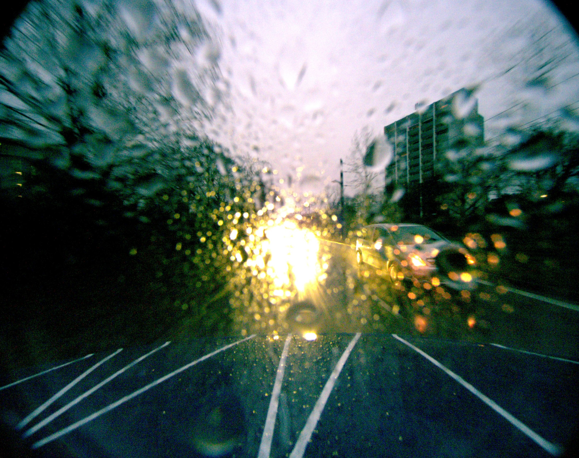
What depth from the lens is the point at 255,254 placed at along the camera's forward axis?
12512mm

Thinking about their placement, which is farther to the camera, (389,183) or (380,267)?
(389,183)

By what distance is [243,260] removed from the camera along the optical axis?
1029 centimetres

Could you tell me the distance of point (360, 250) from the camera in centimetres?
721

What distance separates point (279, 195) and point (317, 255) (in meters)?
24.7

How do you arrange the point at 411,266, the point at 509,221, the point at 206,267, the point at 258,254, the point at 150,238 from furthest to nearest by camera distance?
the point at 509,221 > the point at 258,254 > the point at 150,238 > the point at 206,267 > the point at 411,266

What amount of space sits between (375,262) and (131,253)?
27.3 ft

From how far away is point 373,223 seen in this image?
60392 mm

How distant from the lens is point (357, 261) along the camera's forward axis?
7849 millimetres

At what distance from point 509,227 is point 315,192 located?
25.0 m

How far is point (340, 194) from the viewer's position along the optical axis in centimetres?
2485

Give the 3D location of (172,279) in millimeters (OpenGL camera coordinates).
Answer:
(-3528, -1447, -6085)

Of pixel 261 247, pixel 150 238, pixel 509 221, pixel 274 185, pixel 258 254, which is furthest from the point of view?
pixel 274 185

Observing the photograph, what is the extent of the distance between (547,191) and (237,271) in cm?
3986

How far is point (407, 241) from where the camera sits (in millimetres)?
5545

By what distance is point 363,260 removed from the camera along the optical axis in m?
7.07

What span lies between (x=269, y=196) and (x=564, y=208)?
3668cm

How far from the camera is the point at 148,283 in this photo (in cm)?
546

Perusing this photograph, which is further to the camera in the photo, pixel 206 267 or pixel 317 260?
pixel 317 260

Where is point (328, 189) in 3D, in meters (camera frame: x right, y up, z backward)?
(4.83, 5.35, -25.93)

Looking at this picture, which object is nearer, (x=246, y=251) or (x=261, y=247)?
(x=246, y=251)

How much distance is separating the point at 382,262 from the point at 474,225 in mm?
33037

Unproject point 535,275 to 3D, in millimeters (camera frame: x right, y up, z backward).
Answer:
(6815, -1233, -5661)
